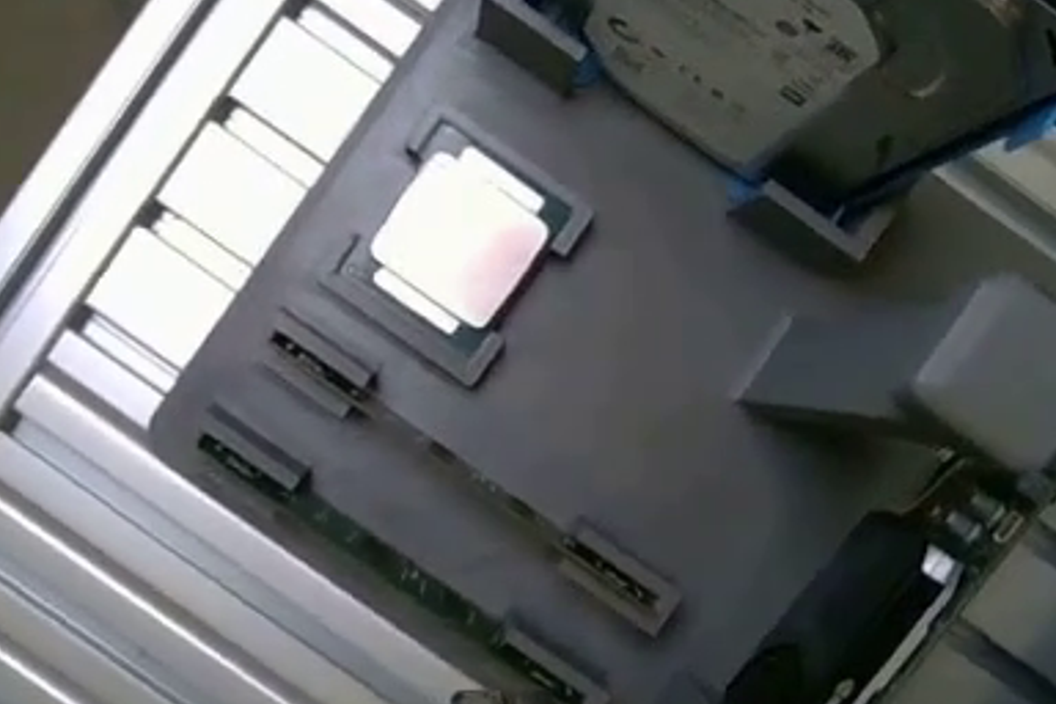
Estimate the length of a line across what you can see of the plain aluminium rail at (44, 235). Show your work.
True span ≈ 3.4 cm
Edges: (10, 212), (98, 272)
Apparent span = √((98 - 10)² + (272 - 212)²) = 107 px
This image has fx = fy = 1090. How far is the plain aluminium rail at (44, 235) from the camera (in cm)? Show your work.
Distance from the camera = focal length × true span / apparent span = 1090 × 3.4 / 107 = 34.6 cm
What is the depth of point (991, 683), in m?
0.34
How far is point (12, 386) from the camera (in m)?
0.34
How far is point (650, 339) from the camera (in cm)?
33.0
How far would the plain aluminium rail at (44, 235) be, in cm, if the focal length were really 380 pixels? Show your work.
Distance from the camera = focal length × true span / apparent span = 380 × 3.4 / 107 = 12.1 cm
